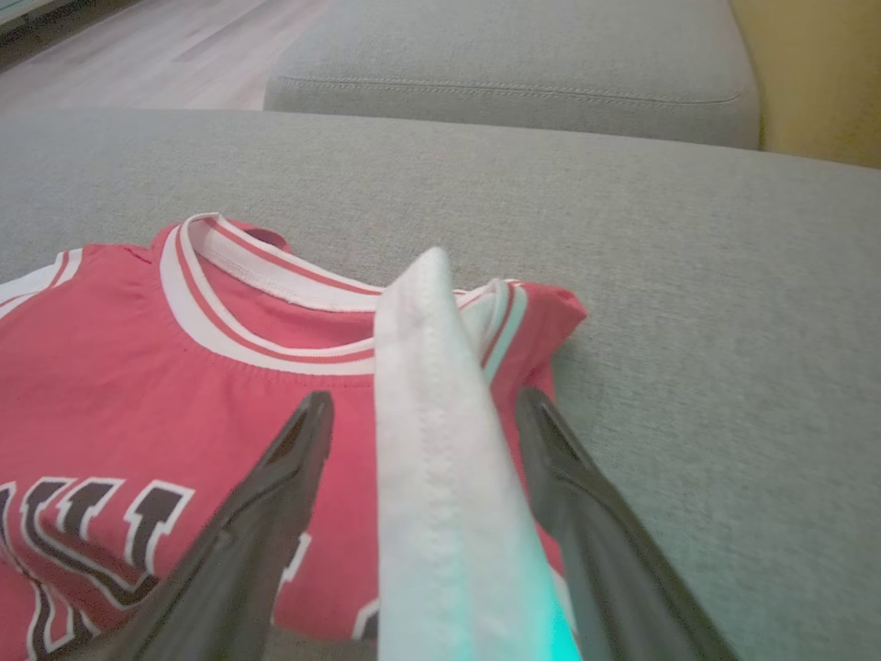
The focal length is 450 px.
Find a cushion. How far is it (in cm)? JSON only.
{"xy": [626, 67], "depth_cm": 43.1}
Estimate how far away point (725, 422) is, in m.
0.157
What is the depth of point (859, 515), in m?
0.137
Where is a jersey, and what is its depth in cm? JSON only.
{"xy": [63, 409], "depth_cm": 14.8}
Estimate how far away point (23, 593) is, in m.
0.136
